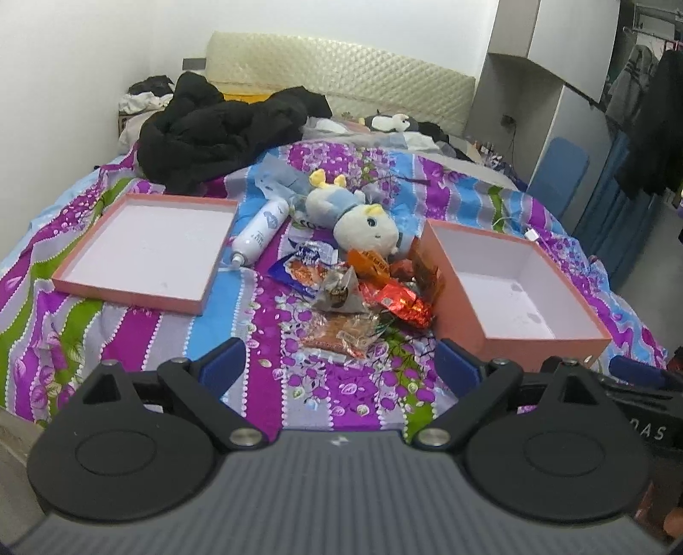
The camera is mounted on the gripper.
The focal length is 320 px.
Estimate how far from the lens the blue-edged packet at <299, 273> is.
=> 57.7 centimetres from the camera.
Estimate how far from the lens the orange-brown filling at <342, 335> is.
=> 47.6 centimetres from the camera.
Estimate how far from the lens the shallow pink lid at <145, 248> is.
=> 56.2 centimetres from the camera.
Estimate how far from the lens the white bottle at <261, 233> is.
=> 61.0 centimetres from the camera.
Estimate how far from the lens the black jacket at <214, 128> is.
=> 83.0 centimetres from the camera.
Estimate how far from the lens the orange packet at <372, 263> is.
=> 56.2 centimetres from the camera.
